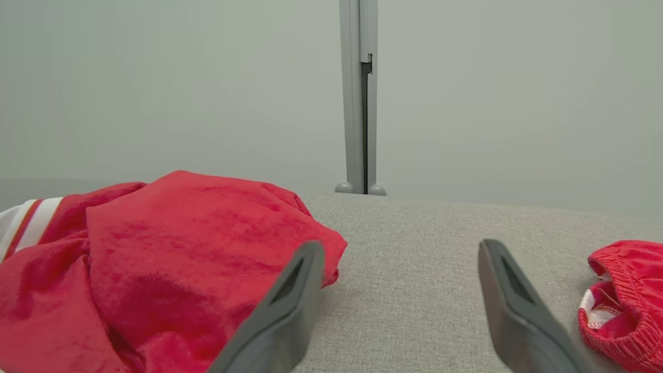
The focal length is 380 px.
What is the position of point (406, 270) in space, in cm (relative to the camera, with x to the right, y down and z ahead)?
(6.2, 7.1, 31.6)

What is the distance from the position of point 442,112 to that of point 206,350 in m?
0.617

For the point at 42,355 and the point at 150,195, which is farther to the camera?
the point at 150,195

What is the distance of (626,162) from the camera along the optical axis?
670 mm

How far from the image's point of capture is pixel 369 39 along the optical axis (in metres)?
0.697

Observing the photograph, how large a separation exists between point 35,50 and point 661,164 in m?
1.293

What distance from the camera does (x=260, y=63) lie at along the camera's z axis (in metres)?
0.767

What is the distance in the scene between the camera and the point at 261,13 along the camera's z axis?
0.725 meters

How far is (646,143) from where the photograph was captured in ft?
2.121

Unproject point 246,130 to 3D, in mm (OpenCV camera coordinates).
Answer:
(-175, -116, 838)

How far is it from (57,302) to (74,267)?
0.067 ft

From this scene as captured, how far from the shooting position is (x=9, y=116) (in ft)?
3.169

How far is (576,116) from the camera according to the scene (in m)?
0.659

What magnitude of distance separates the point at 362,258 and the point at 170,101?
2.198 feet

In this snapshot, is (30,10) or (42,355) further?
(30,10)

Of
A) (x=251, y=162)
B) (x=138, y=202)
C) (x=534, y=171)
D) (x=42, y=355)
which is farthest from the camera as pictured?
(x=251, y=162)

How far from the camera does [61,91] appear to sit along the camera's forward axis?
903mm

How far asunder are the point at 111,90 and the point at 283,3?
0.425 meters

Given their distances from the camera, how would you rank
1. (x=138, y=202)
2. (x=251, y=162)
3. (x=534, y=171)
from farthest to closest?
(x=251, y=162) → (x=534, y=171) → (x=138, y=202)

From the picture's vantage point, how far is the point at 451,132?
732mm

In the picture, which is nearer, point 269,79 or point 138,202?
point 138,202

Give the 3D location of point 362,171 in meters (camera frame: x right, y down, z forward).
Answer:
(0.065, -0.030, 0.820)

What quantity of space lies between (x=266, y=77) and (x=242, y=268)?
0.607 m
